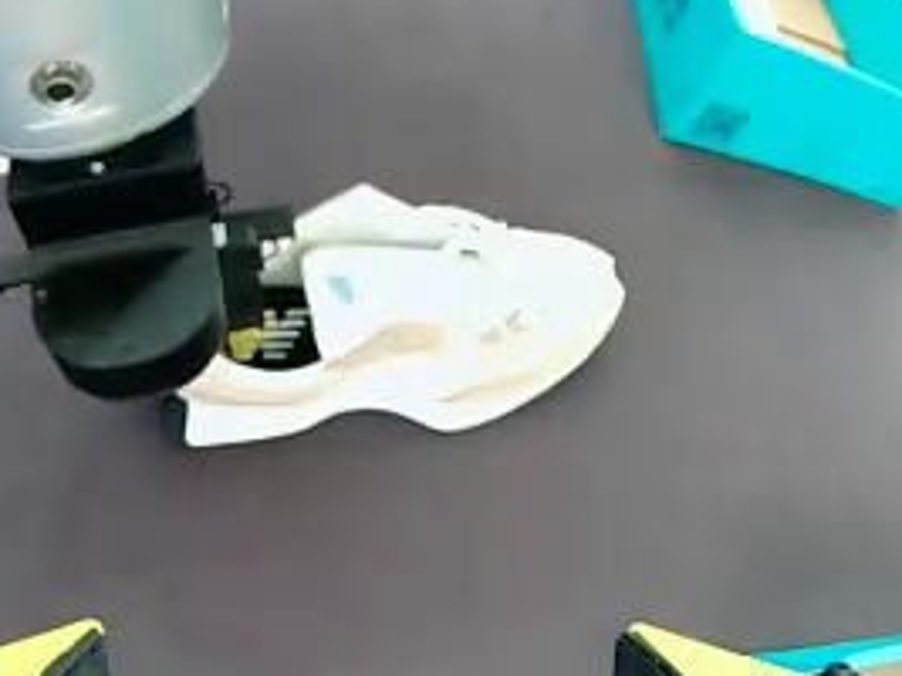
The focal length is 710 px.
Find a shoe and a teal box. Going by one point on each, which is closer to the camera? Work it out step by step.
Shoe: at (434, 316), depth ≈ 37.4 cm
Teal box: at (876, 123), depth ≈ 45.7 cm
Comparison: 37.4 < 45.7
Answer: shoe
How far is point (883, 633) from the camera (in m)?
0.419
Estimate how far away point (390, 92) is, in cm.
51.9
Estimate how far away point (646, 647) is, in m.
0.102
